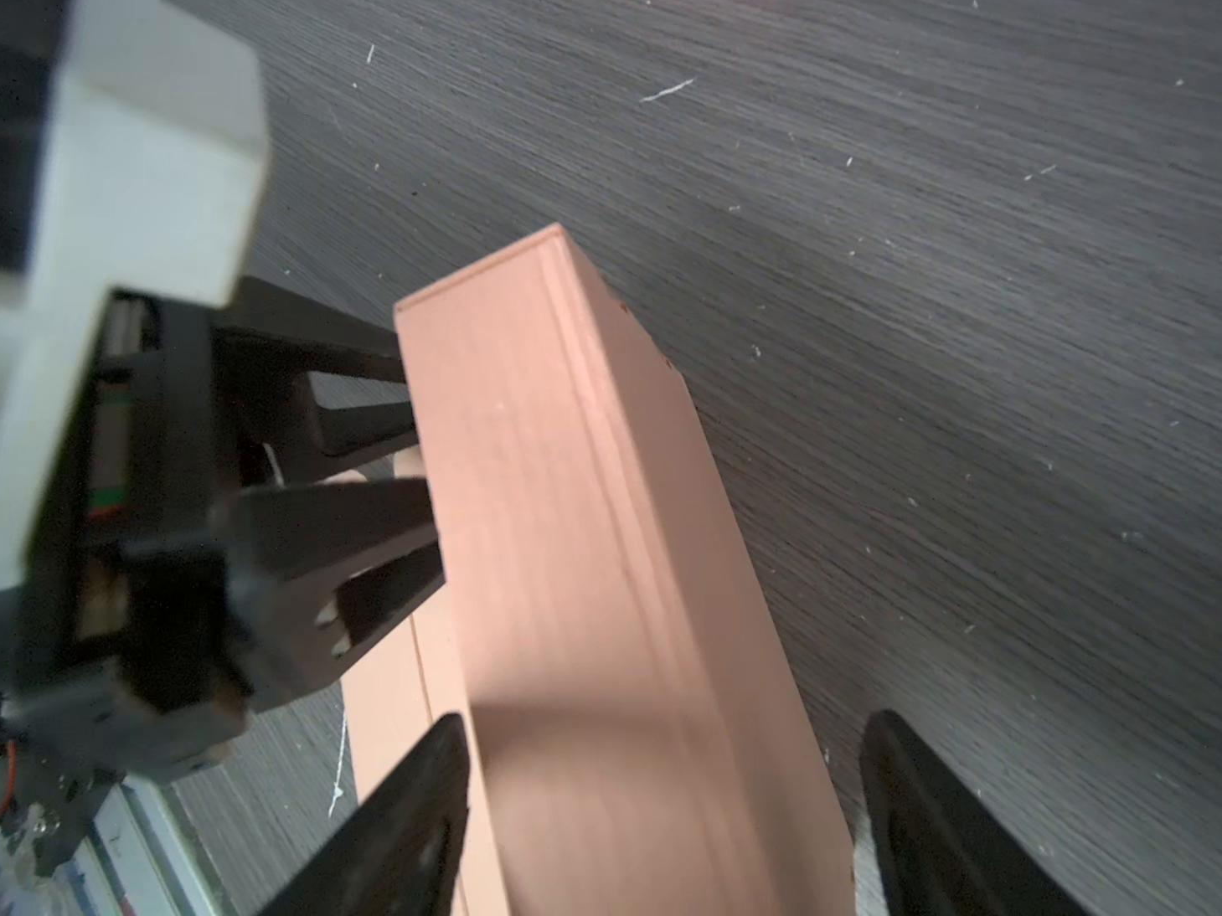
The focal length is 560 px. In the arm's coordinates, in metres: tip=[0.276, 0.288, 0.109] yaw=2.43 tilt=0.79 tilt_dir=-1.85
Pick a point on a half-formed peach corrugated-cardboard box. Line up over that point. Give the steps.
Half-formed peach corrugated-cardboard box: pixel (597, 641)
Spot straight below the gripper: (663, 739)
Offset right in the image ≈ -0.009 m
Offset up in the image ≈ 0.015 m
Image right, in the arm's axes = (cos(yaw), sin(yaw)) = (cos(2.43), sin(2.43)) = (-0.757, 0.653)
Image up, in the arm's axes = (-sin(yaw), cos(yaw)) = (-0.653, -0.757)
Move = offset right × image right + offset up × image up = -0.009 × (-0.757, 0.653) + 0.015 × (-0.653, -0.757) = (-0.003, -0.017) m
New position = tip + move = (0.276, 0.288) + (-0.003, -0.017) = (0.273, 0.271) m
Length of the move = √((-0.003)² + (-0.017)²) = 0.017 m
Lined up to begin with (within 0.02 m)? 0.017 < 0.02, so yes
